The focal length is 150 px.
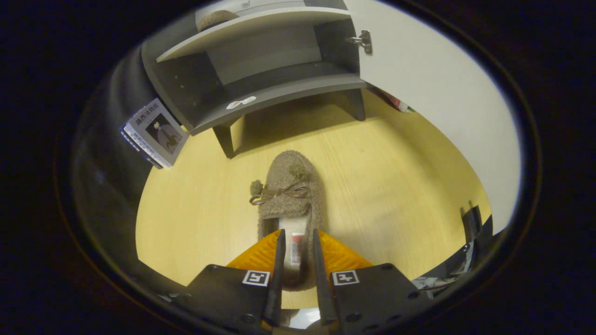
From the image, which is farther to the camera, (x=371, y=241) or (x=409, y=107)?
(x=409, y=107)

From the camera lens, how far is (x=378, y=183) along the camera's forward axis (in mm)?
240

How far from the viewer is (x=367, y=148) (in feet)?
0.937

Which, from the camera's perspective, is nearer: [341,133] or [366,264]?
[366,264]

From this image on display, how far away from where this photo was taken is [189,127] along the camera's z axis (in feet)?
0.691

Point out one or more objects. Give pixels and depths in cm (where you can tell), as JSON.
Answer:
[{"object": "cabinet door", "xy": [433, 93]}, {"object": "fuzzy slipper", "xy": [291, 186], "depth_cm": 18.4}]

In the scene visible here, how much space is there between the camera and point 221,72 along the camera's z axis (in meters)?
0.347

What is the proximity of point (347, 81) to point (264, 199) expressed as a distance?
0.273 metres

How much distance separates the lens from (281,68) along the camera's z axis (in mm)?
385

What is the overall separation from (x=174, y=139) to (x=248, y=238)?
1.580ft

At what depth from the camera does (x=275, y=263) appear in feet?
0.272

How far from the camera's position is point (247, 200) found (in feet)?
0.859

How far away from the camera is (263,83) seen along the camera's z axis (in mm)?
290

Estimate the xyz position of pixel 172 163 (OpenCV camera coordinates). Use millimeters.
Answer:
(-436, -41, 377)

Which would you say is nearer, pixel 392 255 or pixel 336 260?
pixel 336 260

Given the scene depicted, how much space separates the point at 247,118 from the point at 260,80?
138 mm

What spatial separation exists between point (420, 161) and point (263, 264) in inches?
13.00

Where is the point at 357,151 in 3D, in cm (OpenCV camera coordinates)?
(11.0, -5.0, 28.5)
